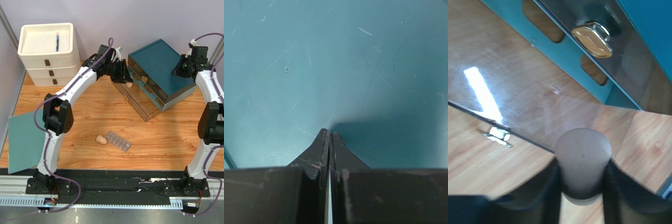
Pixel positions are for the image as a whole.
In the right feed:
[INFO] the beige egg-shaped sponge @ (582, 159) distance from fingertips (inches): 1.2
